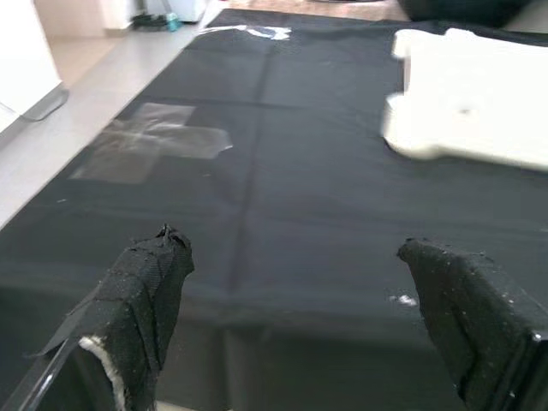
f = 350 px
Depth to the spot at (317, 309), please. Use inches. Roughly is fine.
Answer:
7 inches.
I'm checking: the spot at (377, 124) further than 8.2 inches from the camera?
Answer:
Yes.
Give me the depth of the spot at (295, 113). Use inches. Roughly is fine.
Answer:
14 inches.
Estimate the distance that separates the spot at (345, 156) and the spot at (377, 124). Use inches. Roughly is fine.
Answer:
3 inches.
